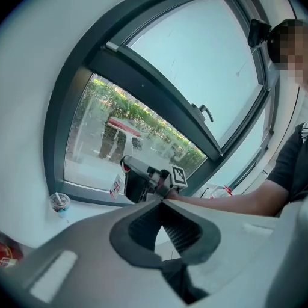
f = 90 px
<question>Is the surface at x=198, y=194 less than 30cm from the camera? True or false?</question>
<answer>false</answer>
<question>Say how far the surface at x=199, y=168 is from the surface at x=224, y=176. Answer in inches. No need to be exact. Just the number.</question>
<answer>33</answer>
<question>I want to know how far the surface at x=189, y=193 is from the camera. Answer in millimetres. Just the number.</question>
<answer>737</answer>
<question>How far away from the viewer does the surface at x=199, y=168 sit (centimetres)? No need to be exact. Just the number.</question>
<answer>73</answer>
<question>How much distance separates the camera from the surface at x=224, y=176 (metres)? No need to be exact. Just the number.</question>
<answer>1.16</answer>
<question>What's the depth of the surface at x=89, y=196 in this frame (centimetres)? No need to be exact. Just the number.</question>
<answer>46</answer>
